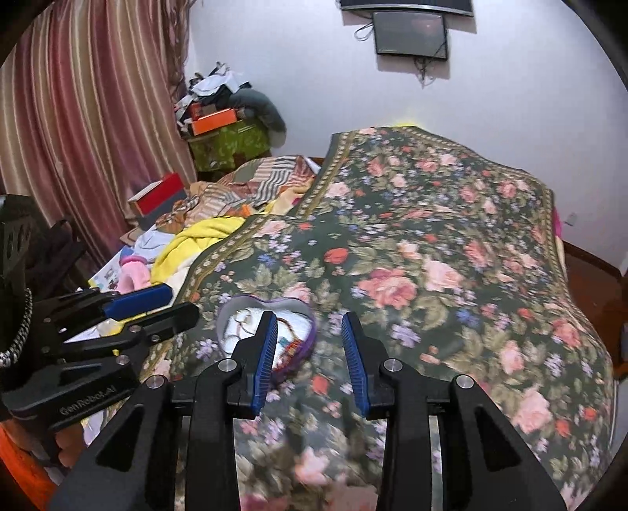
<question>What margin of depth does pixel (x=132, y=131) have over pixel (x=344, y=140)?
[A] 55.3 centimetres [B] 30.1 centimetres</question>
<answer>[A] 55.3 centimetres</answer>
<question>How far off is pixel (x=395, y=133) from whoever took this picture?
[A] 137.4 centimetres [B] 301.2 centimetres [C] 660.3 centimetres [D] 62.7 centimetres</question>
<answer>[D] 62.7 centimetres</answer>
<question>Could you figure out which of pixel (x=393, y=138) and pixel (x=500, y=196) is farther away?
[A] pixel (x=393, y=138) [B] pixel (x=500, y=196)</question>
<answer>[A] pixel (x=393, y=138)</answer>
<question>i need the depth for pixel (x=214, y=250)
[A] 19.8 centimetres [B] 37.2 centimetres [C] 69.7 centimetres [D] 130.6 centimetres</question>
<answer>[B] 37.2 centimetres</answer>
<question>distance camera pixel (x=146, y=347)
[A] 23.4 centimetres [B] 10.7 centimetres [C] 50.9 centimetres</question>
<answer>[B] 10.7 centimetres</answer>
